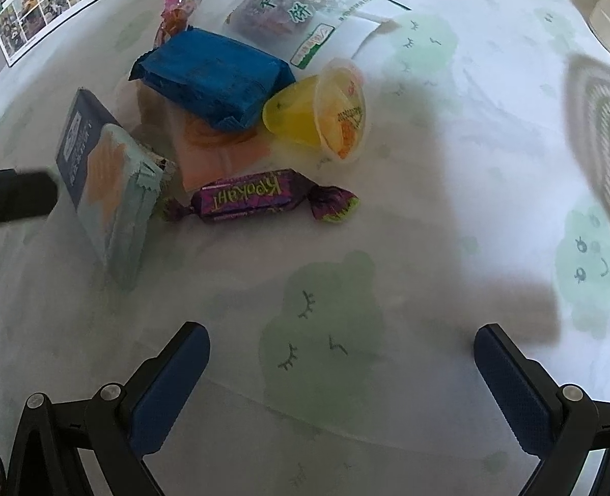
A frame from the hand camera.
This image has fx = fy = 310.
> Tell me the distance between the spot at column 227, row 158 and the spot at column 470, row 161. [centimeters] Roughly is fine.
It's about 12 centimeters.
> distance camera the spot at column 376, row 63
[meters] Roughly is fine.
About 0.16 meters from the camera.
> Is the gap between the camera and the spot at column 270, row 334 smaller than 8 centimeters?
no
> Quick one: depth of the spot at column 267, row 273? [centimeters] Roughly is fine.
That's 13 centimeters.
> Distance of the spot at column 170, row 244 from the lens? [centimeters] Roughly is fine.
The spot at column 170, row 244 sits about 14 centimeters away.
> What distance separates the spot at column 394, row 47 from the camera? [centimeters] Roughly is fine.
Maybe 16 centimeters.
